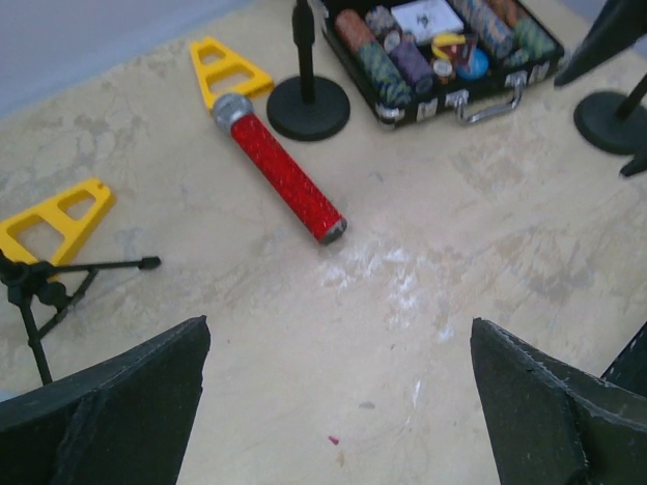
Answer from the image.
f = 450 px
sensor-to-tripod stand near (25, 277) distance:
367 millimetres.
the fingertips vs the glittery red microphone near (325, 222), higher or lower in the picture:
Lower.
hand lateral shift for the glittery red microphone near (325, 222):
33 millimetres left.
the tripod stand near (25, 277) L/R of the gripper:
Left.
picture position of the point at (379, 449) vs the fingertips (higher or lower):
Lower.
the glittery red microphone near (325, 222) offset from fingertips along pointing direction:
264 millimetres.
